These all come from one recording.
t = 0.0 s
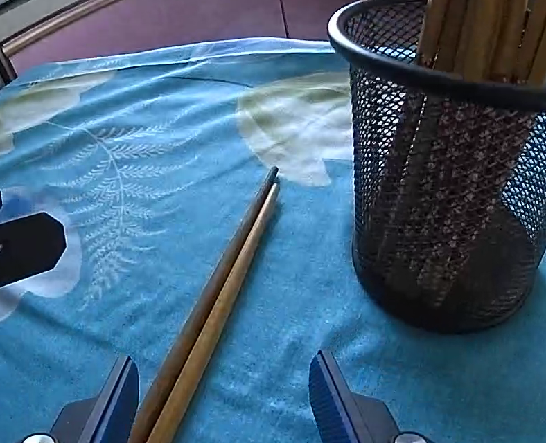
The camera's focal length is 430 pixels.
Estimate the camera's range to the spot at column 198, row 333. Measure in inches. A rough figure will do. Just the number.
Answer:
6
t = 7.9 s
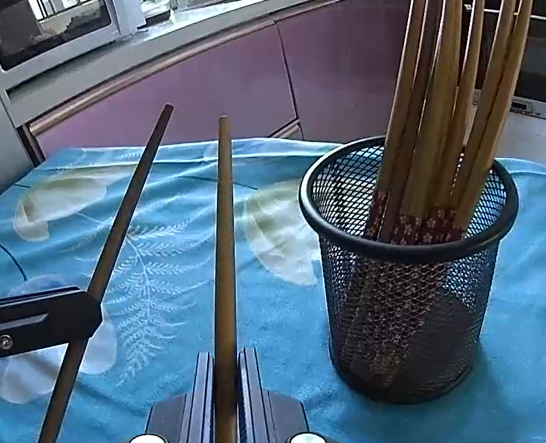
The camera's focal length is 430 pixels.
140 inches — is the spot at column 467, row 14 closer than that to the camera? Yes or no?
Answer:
yes
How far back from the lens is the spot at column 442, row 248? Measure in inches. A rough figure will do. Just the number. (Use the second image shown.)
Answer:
5
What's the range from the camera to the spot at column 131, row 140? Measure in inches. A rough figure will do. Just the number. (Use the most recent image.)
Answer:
32
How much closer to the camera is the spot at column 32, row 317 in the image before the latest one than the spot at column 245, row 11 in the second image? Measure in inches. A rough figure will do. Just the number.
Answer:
31
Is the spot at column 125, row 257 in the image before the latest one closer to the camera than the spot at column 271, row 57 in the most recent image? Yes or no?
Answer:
yes
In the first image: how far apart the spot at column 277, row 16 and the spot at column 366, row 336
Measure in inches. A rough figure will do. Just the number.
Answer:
42
